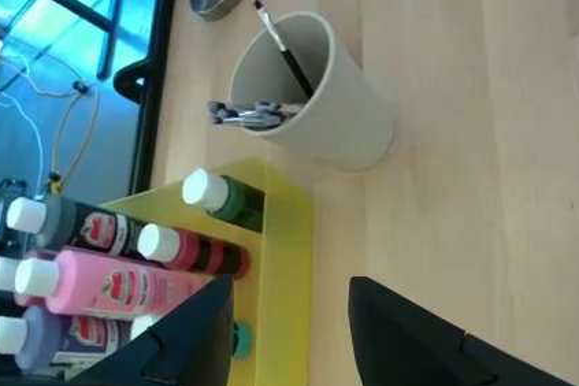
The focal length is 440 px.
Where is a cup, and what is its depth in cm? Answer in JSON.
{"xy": [337, 132], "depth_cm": 28.4}
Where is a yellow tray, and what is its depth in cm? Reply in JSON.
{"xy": [267, 382], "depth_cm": 28.6}
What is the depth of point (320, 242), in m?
0.354
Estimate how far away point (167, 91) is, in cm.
57.5
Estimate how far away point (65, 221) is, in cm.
37.6
